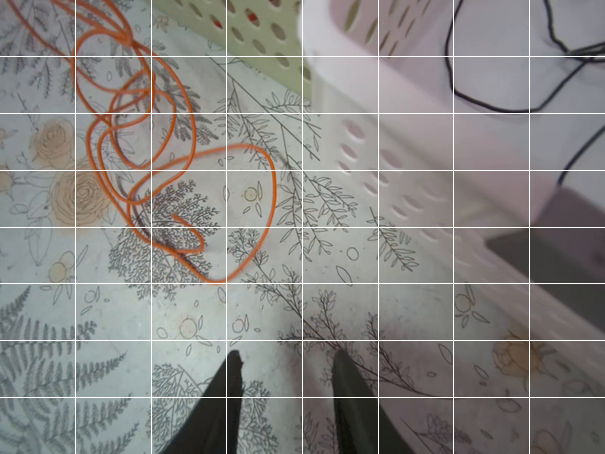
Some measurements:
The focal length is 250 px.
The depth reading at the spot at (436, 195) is 79 millimeters.
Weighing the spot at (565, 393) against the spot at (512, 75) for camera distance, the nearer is the spot at (565, 393).
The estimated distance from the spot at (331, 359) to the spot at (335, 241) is 53 millimeters.
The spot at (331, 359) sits 124 millimeters from the camera.
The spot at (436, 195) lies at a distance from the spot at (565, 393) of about 115 millimeters.
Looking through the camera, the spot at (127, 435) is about 119 millimeters away.
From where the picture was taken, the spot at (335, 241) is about 134 millimeters away.
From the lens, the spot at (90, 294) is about 130 millimeters away.
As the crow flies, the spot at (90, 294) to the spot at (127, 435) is 68 millimeters.
